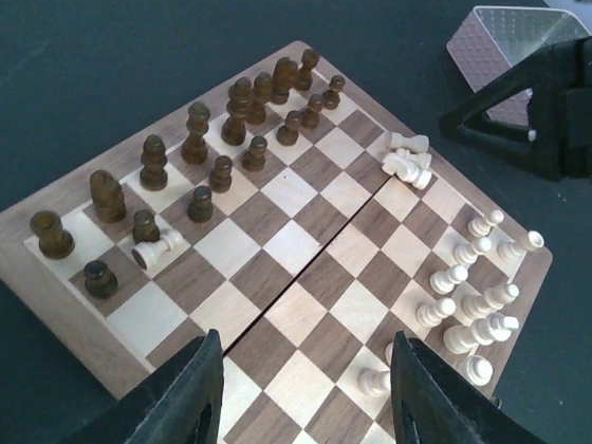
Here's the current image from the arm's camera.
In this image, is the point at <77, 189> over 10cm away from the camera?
Yes.
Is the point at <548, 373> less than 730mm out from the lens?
Yes.
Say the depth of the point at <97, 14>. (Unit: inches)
It's 13.7in away.
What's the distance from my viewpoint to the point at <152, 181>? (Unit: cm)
Approximately 25.6cm.
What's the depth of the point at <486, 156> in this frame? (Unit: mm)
It's 401mm away.
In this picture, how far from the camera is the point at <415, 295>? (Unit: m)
I'd estimate 0.281m.
